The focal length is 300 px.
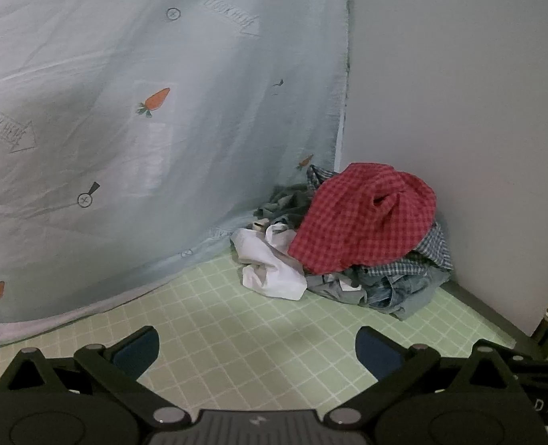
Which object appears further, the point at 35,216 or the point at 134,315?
the point at 134,315

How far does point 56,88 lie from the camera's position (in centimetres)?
35.6

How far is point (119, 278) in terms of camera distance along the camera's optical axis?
51.9 cm

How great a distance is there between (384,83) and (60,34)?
73.4 cm

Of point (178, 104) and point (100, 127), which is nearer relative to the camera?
point (100, 127)

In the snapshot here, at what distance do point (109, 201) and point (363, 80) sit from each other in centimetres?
69.7

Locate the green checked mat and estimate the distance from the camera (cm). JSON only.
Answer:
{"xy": [217, 327], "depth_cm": 46.7}

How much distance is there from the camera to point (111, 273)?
50.5cm

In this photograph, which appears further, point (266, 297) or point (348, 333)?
point (266, 297)

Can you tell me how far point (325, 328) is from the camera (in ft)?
1.539

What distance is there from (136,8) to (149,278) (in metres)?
0.542

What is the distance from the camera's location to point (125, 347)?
0.310 feet

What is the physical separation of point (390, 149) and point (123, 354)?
758 mm

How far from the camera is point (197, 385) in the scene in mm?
359

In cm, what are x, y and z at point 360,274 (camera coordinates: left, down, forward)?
(-16.3, 9.5, 53.1)

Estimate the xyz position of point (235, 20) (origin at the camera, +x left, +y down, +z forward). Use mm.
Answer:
(74, -427, 510)

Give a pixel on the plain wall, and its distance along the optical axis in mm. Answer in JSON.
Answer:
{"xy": [457, 107], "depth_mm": 529}

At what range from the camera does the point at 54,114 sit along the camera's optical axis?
1.206 feet

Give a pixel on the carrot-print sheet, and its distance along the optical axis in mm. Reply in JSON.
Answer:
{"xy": [97, 107], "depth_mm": 416}

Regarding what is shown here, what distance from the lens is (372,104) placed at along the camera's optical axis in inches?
28.69
